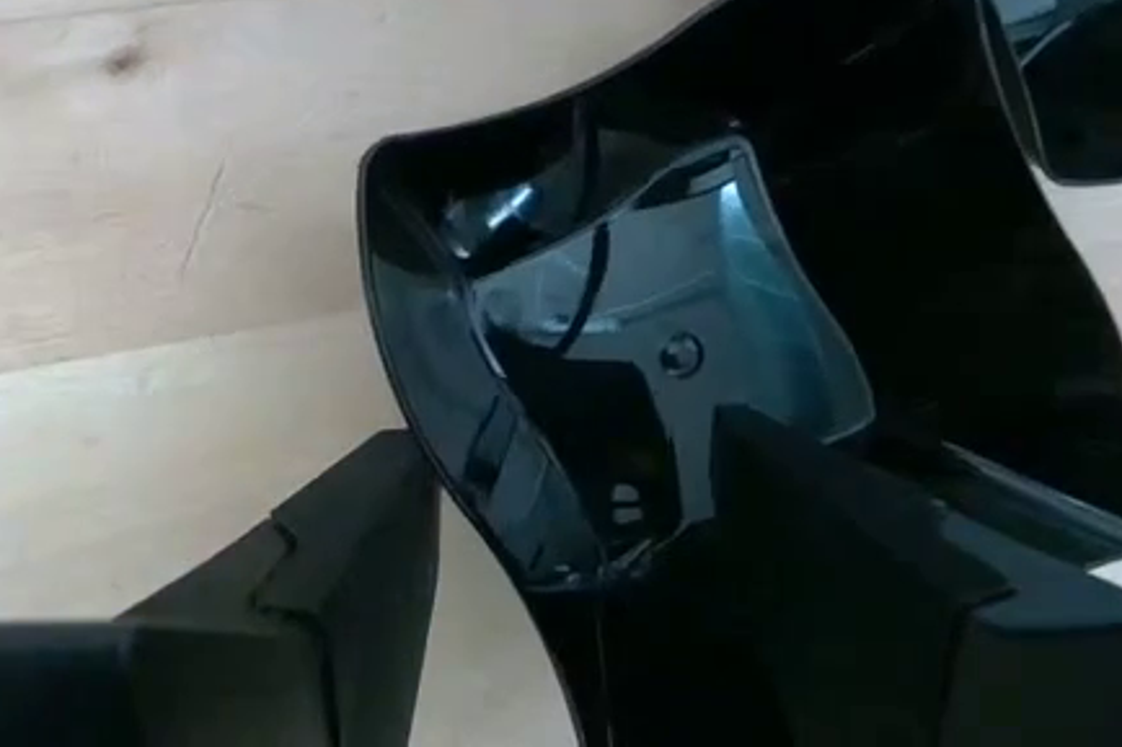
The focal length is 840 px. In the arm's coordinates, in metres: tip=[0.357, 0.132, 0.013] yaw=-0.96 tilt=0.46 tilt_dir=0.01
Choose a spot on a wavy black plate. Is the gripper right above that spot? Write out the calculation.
Wavy black plate: pixel (769, 308)
Going straight down, the gripper lands at: (538, 424)
Offset right in the picture ≈ 0.037 m
Offset up in the picture ≈ 0.016 m
Picture right, in the arm's axes = (cos(yaw), sin(yaw)) = (cos(-0.96), sin(-0.96)) = (0.574, -0.819)
Picture up, in the arm's axes = (-sin(yaw), cos(yaw)) = (0.819, 0.574)
Move = offset right × picture right + offset up × picture up = 0.037 × (0.574, -0.819) + 0.016 × (0.819, 0.574) = (0.034, -0.021) m
Target = tip + move = (0.357, 0.132) + (0.034, -0.021) = (0.391, 0.111) m
Distance to move = √(0.034² + (-0.021)²) = 0.040 m
Lined up (within 0.02 m)? 0.040 ≥ 0.02, so no
